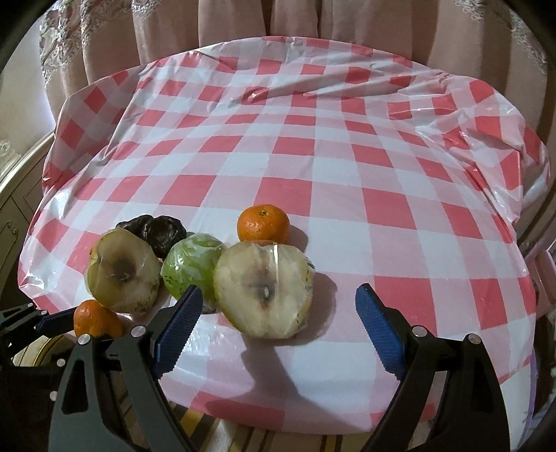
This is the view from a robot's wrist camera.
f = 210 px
The point at 300,148 and the point at 175,180 differ in depth, and the closer of them is the point at 175,180.
The image puts the point at 230,122 at a depth of 14.1 inches.
Checking the point at 405,165 against the point at 221,266, the one with less depth is the point at 221,266.
In this photo, of the point at 203,375 and the point at 108,210, the one closer to the camera is the point at 203,375.
Going straight from the point at 405,165 to the point at 108,210 covers 16.4 inches.
